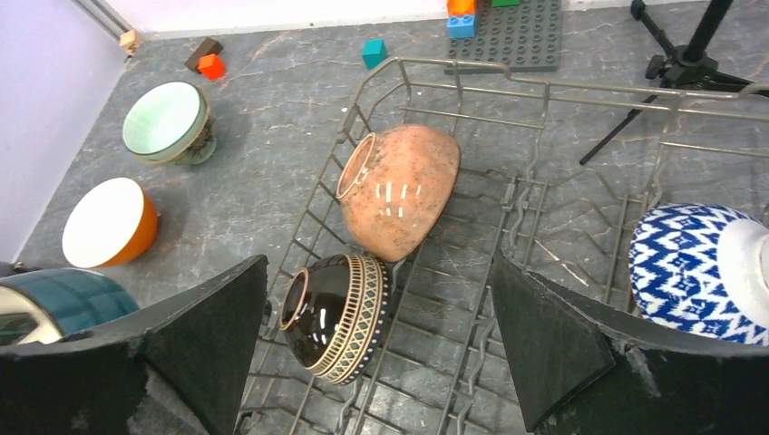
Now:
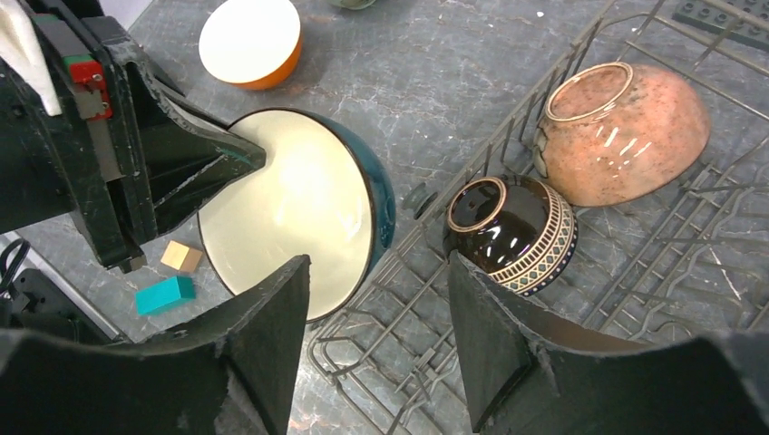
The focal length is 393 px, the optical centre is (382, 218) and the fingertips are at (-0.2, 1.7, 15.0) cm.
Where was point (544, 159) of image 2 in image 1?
[349, 232]
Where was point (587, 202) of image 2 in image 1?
[394, 257]
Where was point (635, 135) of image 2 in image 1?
[388, 188]
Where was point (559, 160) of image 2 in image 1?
[354, 231]
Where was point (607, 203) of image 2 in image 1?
[412, 250]
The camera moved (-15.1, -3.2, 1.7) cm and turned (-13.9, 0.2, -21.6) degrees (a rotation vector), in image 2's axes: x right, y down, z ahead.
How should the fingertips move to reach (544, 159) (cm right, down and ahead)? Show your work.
Match in image 1: (349, 232)
Lens distortion: small
Corrected for the turn = (349, 232) rotated by (13.9, -0.2, 21.6) degrees = (362, 124)
Shift in x = 362 - 544 = -182 px
Pixels from centre = 362 - 382 = -20 px
Depth = (focal length * move right - pixels from centre * move ahead) / shift = (393 * (-15.1) - (-20) * 1.7) / (-182) = (-5934.3 - (-34)) / (-182) = -5900.3 / (-182) = 32.4 cm
Right of the camera = (x - centre x) * depth / focal length = (544 - 382) * 32.4 / 393 = 13.4 cm
Down from the camera = (y - centre y) * depth / focal length = (159 - 218) * 32.4 / 393 = -4.9 cm
Offset = (right, down, depth) - fingertips = (13.4, -4.9, 32.4) - (-0.2, 1.7, 15.0) = (13.6, -6.6, 17.4) cm
Between the fingers? no
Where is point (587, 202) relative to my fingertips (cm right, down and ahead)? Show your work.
Match in image 1: (394, 257)
Lens distortion: small
Corrected for the turn = (394, 257) rotated by (13.9, -0.2, 21.6) degrees = (395, 165)
Shift in x = 395 - 587 = -192 px
Pixels from centre = 395 - 382 = 13 px
Depth = (focal length * move right - pixels from centre * move ahead) / shift = (393 * (-15.1) - 13 * 1.7) / (-192) = (-5934.3 - 22.1) / (-192) = -5956.4 / (-192) = 31.0 cm
Right of the camera = (x - centre x) * depth / focal length = (587 - 382) * 31.0 / 393 = 16.2 cm
Down from the camera = (y - centre y) * depth / focal length = (202 - 218) * 31.0 / 393 = -1.3 cm
Offset = (right, down, depth) - fingertips = (16.2, -1.3, 31.0) - (-0.2, 1.7, 15.0) = (16.4, -3.0, 16.0) cm
Between the fingers? no
